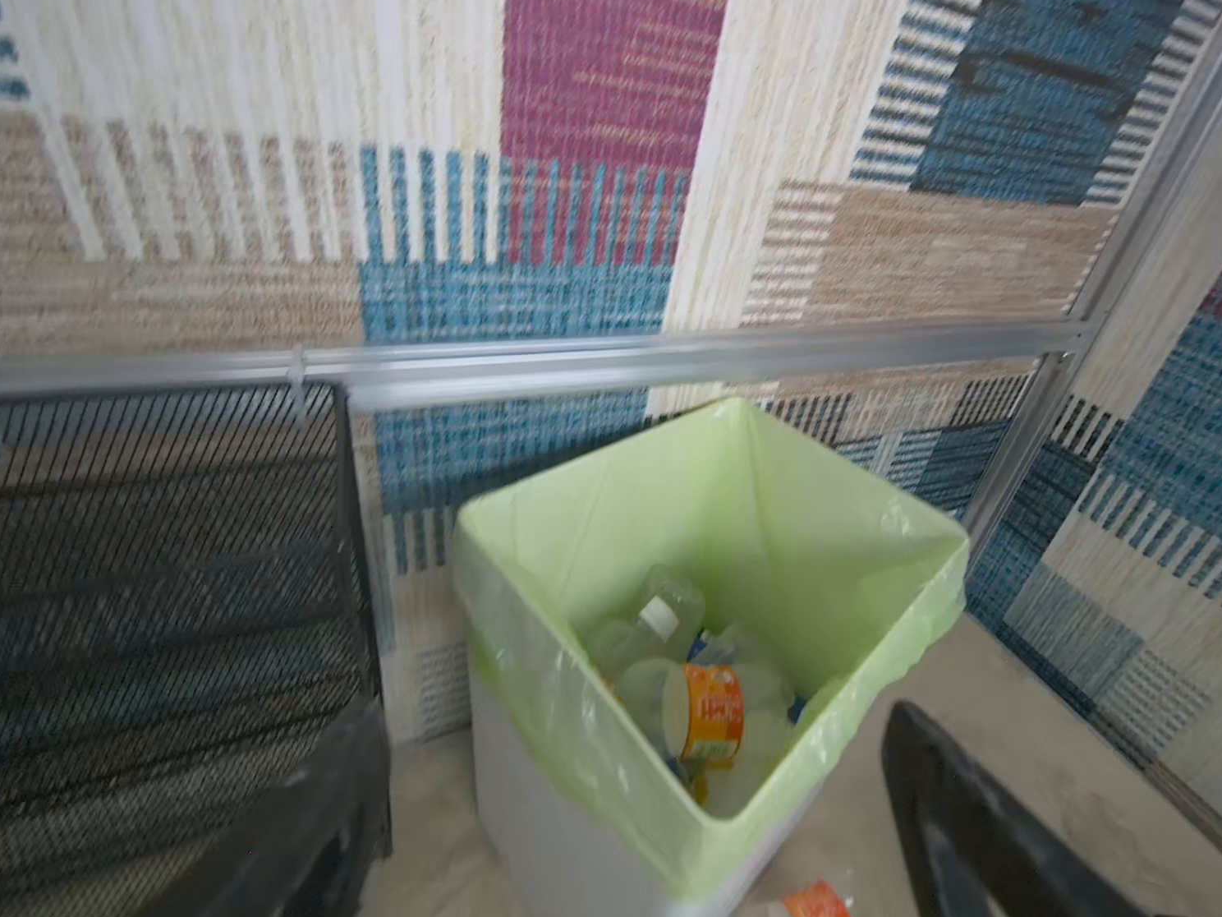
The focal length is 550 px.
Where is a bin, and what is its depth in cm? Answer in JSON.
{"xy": [816, 555], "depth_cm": 46.4}
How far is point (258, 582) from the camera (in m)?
0.393
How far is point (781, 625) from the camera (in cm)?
50.1
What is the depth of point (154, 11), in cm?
23.7
